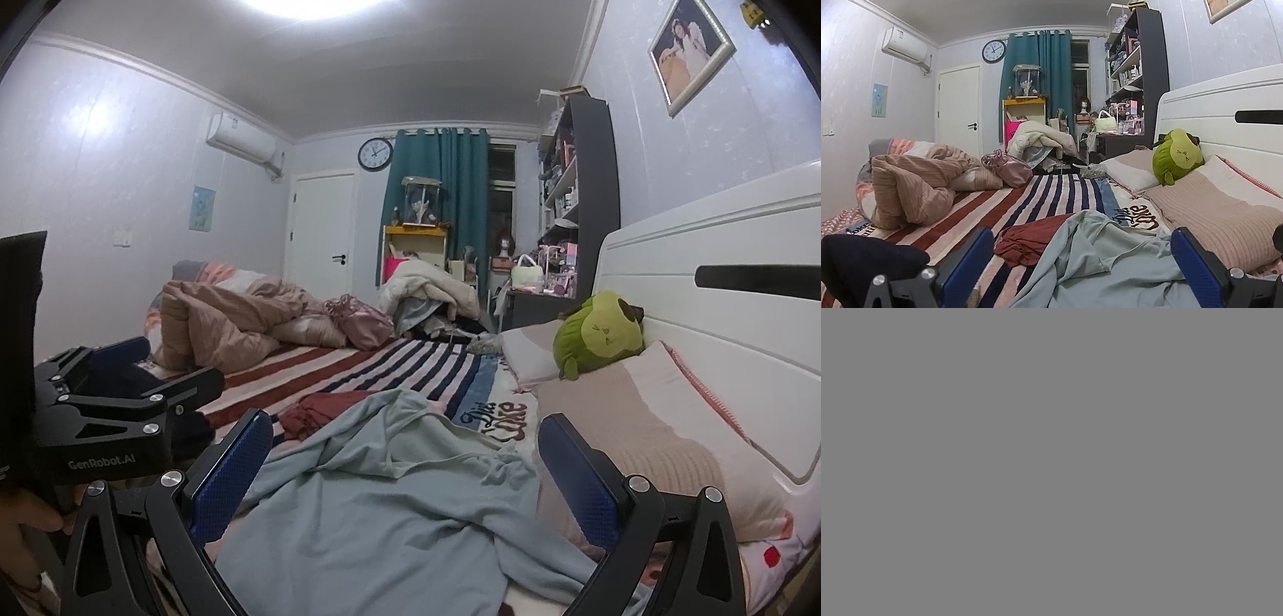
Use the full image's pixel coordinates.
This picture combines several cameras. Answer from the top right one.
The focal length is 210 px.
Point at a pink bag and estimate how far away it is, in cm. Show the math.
Position in the image: (1009, 168)
Opposite edges: (999, 177), (1015, 157)
Size in the image = sqrt((1015 - 999)^2 + (177 - 157)^2) = 26 px
Physical size ≈ 14.6 cm
Depth = focal length * physical size / size in the image = 210 * 14.6 / 26 = 117.9 cm
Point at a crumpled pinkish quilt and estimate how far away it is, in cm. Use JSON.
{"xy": [913, 183], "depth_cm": 56.2}
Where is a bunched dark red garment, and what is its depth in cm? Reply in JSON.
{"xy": [1026, 241], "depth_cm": 51.8}
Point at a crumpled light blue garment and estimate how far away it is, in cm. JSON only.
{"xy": [1101, 299], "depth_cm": 34.3}
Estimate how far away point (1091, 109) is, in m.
3.224
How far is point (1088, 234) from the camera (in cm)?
52.0
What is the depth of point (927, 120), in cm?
272.4
